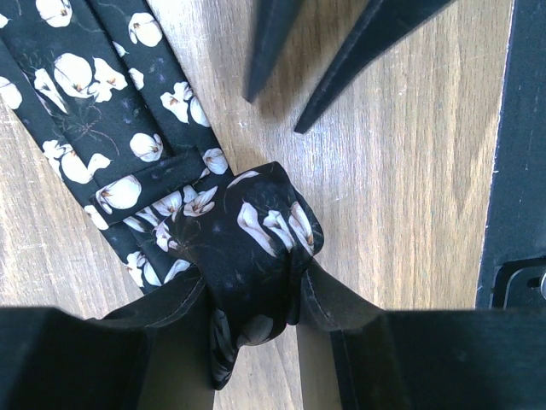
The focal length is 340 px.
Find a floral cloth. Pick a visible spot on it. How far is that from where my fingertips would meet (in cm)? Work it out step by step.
Where the fingertips would meet: at (260, 251), depth: about 14.9 cm
Floral cloth: at (94, 81), depth: about 12.5 cm
Forward = object depth - fingertip depth = 12.5 - 14.9 = -2.4 cm
Right of the fingertips: about -6.2 cm
Down from the fingertips: about -6.7 cm
Straight-line distance = sqrt(forward^2 + right^2 + down^2) = sqrt((-2.4)^2 + (-6.2)^2 + (-6.7)^2) = 9.4 cm
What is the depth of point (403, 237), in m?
0.17
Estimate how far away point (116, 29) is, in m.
0.13
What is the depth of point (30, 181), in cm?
14.1
